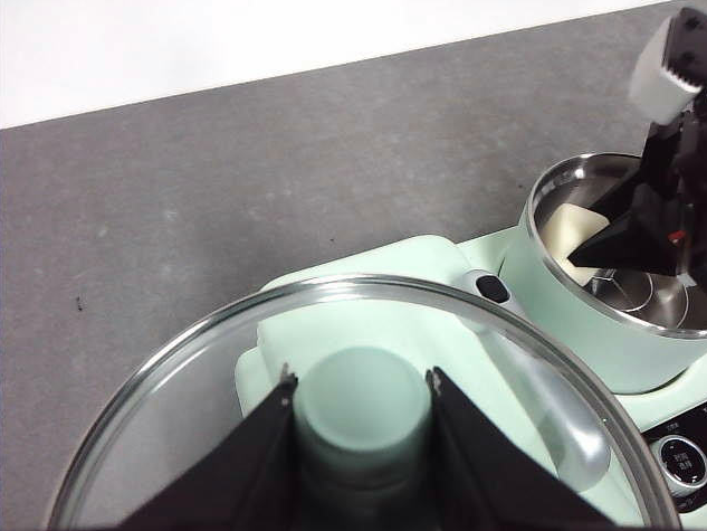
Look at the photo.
distance from camera to the bun at (572, 234) (m):
0.349
estimated depth of the surface at (88, 162) (m):
0.555
deeper of the surface at (647, 312) and the surface at (379, 284):
surface at (647, 312)
